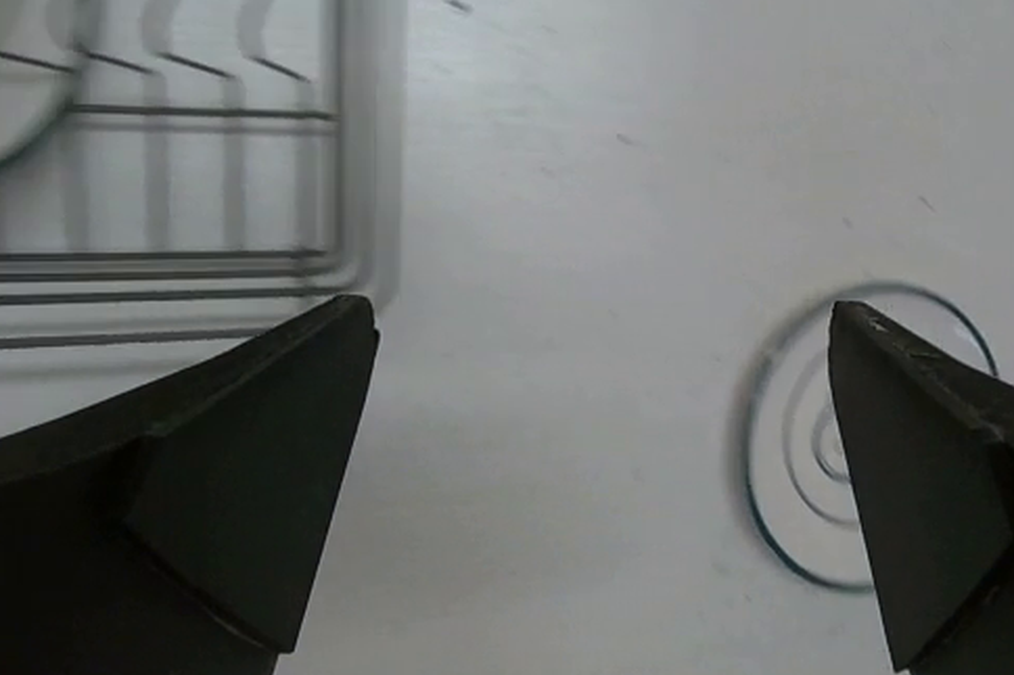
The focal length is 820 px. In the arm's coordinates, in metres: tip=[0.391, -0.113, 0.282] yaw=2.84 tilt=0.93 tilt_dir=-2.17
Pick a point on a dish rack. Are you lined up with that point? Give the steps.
Dish rack: pixel (208, 187)
Where the gripper would land, going straight down: (415, 250)
Error right in the picture ≈ -0.093 m
Error up in the picture ≈ 0.030 m
Picture right, in the arm's axes = (cos(yaw), sin(yaw)) = (cos(2.84), sin(2.84)) = (-0.955, 0.297)
Picture up, in the arm's axes = (-sin(yaw), cos(yaw)) = (-0.297, -0.955)
Move = error right × picture right + error up × picture up = -0.093 × (-0.955, 0.297) + 0.030 × (-0.297, -0.955) = (0.080, -0.056) m
Goal = tip + move = (0.391, -0.113) + (0.080, -0.056) = (0.471, -0.169) m
Length of the move = √(0.080² + (-0.056)²) = 0.098 m
Lined up (within 0.02 m)? 0.098 ≥ 0.02, so no
